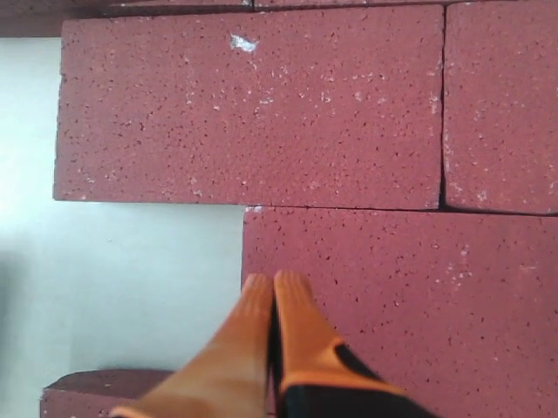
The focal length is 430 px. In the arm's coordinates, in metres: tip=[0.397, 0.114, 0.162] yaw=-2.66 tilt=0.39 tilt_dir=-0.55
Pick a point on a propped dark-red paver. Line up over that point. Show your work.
Propped dark-red paver: at (500, 104)
Where the gripper would land: (319, 241)
Offset right in the image: about 0.098 m
Offset up in the image: about 0.079 m
Image right, in the arm's axes = (cos(yaw), sin(yaw)) = (cos(-2.66), sin(-2.66)) = (-0.886, -0.463)
Image up, in the arm's axes = (-sin(yaw), cos(yaw)) = (0.463, -0.886)
Move = offset right * image right + offset up * image up = 0.098 * (-0.886, -0.463) + 0.079 * (0.463, -0.886) = (-0.050, -0.115) m
Target = tip + move = (0.397, 0.114) + (-0.050, -0.115) = (0.347, -0.001) m
Distance to move = sqrt((-0.050)^2 + (-0.115)^2) = 0.125 m
Lined up before the move (within 0.02 m)? 0.125 >= 0.02, so no
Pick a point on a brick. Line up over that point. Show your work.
Brick: at (307, 108)
Where the gripper would land: (319, 241)
Offset right in the image: about -0.009 m
Offset up in the image: about 0.078 m
Image right, in the arm's axes = (cos(yaw), sin(yaw)) = (cos(-2.66), sin(-2.66)) = (-0.886, -0.463)
Image up, in the arm's axes = (-sin(yaw), cos(yaw)) = (0.463, -0.886)
Move = offset right * image right + offset up * image up = -0.009 * (-0.886, -0.463) + 0.078 * (0.463, -0.886) = (0.044, -0.065) m
Target = tip + move = (0.397, 0.114) + (0.044, -0.065) = (0.441, 0.049) m
Distance to move = sqrt(0.044^2 + (-0.065)^2) = 0.078 m
Lined up before the move (within 0.02 m)? 0.078 >= 0.02, so no
